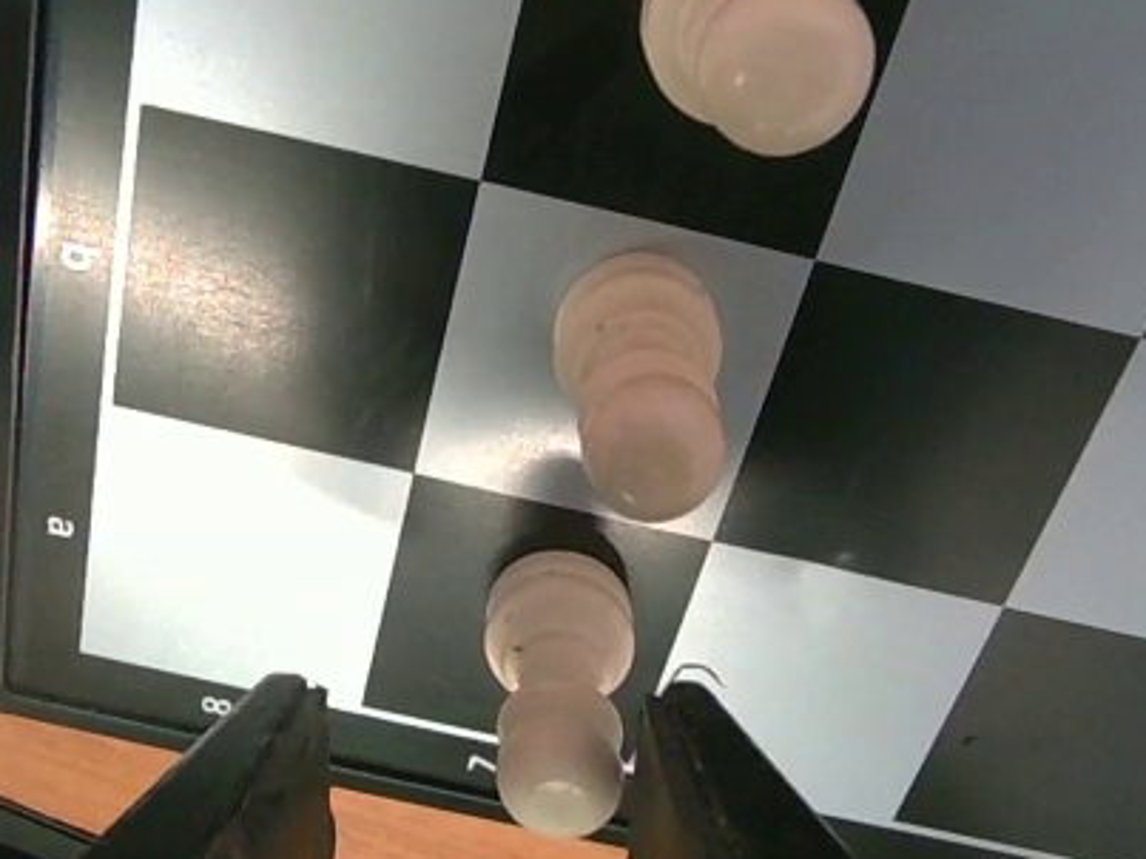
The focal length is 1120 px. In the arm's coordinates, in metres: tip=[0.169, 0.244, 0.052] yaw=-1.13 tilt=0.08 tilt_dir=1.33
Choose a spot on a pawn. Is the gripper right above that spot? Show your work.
Pawn: at (555, 618)
Where the gripper would land: (504, 615)
Gap right in the image ≈ 0.005 m
Gap up in the image ≈ 0.000 m
Image right, in the arm's axes = (cos(yaw), sin(yaw)) = (cos(-1.13), sin(-1.13)) = (0.427, -0.904)
Image up, in the arm's axes = (-sin(yaw), cos(yaw)) = (0.904, 0.427)
Move = gap right × image right + gap up × image up = 0.005 × (0.427, -0.904) + 0.000 × (0.904, 0.427) = (0.002, -0.005) m
Target = tip + move = (0.169, 0.244) + (0.002, -0.005) = (0.171, 0.239) m
Distance to move = √(0.002² + (-0.005)²) = 0.005 m
Lined up (within 0.02 m)? 0.005 < 0.02, so yes
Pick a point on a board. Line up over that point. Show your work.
Board: at (1030, 575)
Where the gripper would land: (504, 615)
Gap right in the image ≈ 0.054 m
Gap up in the image ≈ 0.002 m
Image right, in the arm's axes = (cos(yaw), sin(yaw)) = (cos(-1.13), sin(-1.13)) = (0.427, -0.904)
Image up, in the arm's axes = (-sin(yaw), cos(yaw)) = (0.904, 0.427)
Move = gap right × image right + gap up × image up = 0.054 × (0.427, -0.904) + 0.002 × (0.904, 0.427) = (0.025, -0.048) m
Target = tip + move = (0.169, 0.244) + (0.025, -0.048) = (0.194, 0.196) m
Distance to move = √(0.025² + (-0.048)²) = 0.054 m
Lined up already (within 0.02 m)? 0.054 ≥ 0.02, so no
